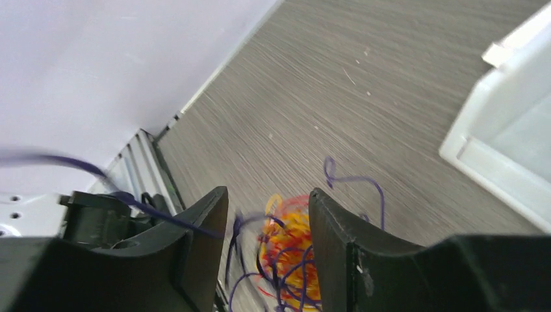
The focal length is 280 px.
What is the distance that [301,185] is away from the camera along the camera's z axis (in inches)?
13.09

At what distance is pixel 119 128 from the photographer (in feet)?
1.947

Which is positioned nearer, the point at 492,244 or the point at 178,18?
the point at 492,244

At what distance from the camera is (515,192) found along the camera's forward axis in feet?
0.627

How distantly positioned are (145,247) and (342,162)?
269 millimetres

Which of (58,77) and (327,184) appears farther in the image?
(58,77)

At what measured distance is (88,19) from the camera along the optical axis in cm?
46.5

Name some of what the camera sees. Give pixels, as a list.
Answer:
- tangled cables (292, 251)

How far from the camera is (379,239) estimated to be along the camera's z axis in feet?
0.258

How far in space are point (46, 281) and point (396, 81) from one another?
0.347 m

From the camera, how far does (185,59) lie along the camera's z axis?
0.585 m

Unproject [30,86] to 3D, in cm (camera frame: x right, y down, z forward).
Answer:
(-41.5, -12.6, 47.6)

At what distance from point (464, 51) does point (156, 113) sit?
56.1cm

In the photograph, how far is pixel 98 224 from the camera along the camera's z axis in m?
0.303

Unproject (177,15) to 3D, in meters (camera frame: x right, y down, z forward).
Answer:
(-0.181, -0.273, 0.531)

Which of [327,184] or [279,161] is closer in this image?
[327,184]

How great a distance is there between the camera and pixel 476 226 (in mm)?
224

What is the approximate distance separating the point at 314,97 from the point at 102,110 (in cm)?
43.4
